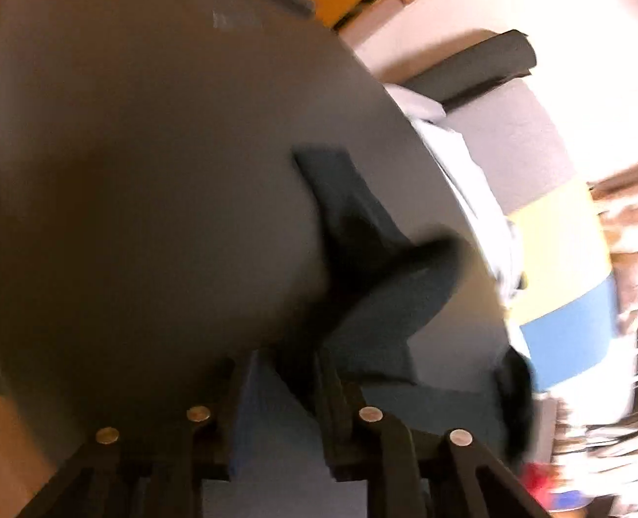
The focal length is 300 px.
Q: I want the depth gap: how far behind pixel (122, 368) is pixel (436, 34)? I need it in centimeters. Answer in JSON.
A: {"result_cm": 80.0}
Q: I want the depth gap: how far behind pixel (150, 325) is pixel (385, 27)? I need it in centimeters. Answer in JSON.
A: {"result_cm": 88.0}
Q: I want the depth gap: how far behind pixel (218, 459) is pixel (216, 336)? I need it in centimeters. Answer in JSON.
A: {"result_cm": 7.7}
Q: If you stretched a string from pixel (385, 27) straight to pixel (218, 459), how long would it be? I need it in centimeters. Answer in JSON.
A: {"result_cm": 143.5}
Q: Camera-to-pixel (496, 222) range? I need it in centimeters. Answer in JSON.
A: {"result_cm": 80.1}
Q: For the log: distance between pixel (150, 325) and pixel (216, 336)? I need it in centimeters. Answer in JSON.
A: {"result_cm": 3.2}
